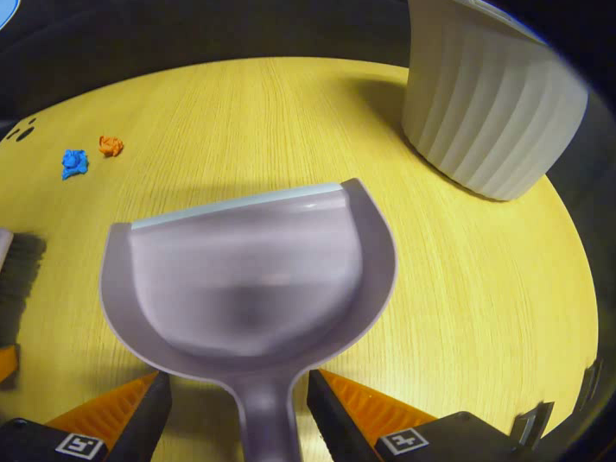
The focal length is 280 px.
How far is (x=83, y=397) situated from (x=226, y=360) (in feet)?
0.41

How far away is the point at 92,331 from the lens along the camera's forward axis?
14.8 centimetres

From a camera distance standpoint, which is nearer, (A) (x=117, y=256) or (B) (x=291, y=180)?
(A) (x=117, y=256)

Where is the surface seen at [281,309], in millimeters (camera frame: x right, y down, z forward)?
(-16, 56, 168)

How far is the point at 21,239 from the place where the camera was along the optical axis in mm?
182

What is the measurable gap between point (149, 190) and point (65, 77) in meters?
0.48

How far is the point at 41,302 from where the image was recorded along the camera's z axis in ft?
0.50

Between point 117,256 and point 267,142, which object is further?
point 267,142

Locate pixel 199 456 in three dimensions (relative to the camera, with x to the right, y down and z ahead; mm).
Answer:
(-55, 158, 107)

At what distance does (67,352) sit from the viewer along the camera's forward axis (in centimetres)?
13.3

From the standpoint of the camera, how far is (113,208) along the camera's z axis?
0.701ft

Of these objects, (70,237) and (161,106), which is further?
(161,106)

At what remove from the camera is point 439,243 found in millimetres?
214

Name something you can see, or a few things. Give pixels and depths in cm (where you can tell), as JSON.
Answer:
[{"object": "lilac dustpan", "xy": [247, 279], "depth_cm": 17.7}, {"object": "white ribbed bin", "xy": [485, 115]}]

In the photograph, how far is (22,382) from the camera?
10.1cm

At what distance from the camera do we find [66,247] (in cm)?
18.6

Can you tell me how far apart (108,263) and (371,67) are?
0.56 m

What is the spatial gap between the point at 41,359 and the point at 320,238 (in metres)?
0.26
